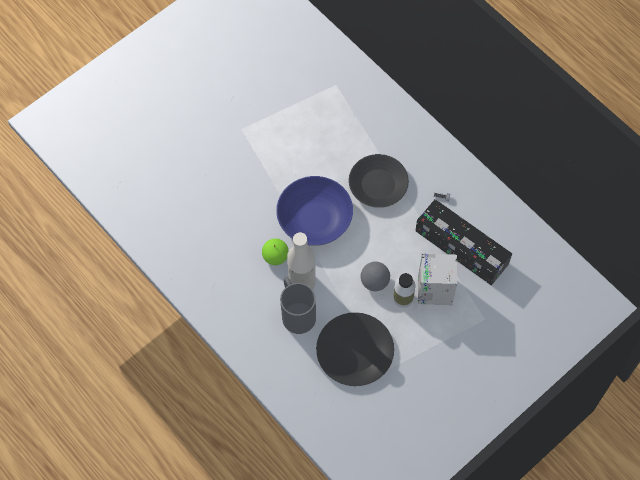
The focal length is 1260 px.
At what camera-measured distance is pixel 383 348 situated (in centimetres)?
277.5

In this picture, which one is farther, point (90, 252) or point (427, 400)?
point (90, 252)

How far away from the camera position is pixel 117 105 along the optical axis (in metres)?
3.050

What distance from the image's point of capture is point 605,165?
2.804 m

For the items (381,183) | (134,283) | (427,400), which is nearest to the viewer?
(427,400)

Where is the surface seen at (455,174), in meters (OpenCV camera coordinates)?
(0.318, -0.154, 2.963)

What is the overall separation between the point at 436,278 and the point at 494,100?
1.787 ft

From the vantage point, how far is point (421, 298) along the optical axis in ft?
9.173

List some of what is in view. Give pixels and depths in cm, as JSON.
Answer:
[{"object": "plate", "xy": [355, 349], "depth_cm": 278.1}, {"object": "bottle", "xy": [404, 290], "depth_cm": 274.7}]

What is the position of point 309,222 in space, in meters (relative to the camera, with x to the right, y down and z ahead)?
(-0.024, -0.040, 2.910)

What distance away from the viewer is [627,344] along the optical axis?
2.824m

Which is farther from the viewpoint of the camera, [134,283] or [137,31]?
[134,283]

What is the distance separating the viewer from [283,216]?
2.897 meters

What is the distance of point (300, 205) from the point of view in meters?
2.928

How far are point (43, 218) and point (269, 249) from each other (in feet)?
3.739

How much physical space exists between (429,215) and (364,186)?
187 mm

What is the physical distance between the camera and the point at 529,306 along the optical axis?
9.264ft

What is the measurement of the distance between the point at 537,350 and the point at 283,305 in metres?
0.569
